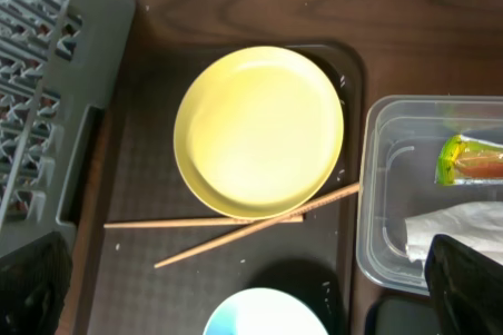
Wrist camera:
Input: Which way is the dish rack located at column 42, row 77, left or right of the gripper jaws? Return JSON.
Output: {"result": "left"}
Input: how far do I still have to push forward to be even with the dish rack
(in meters) Return JSON.
Output: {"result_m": 0.307}
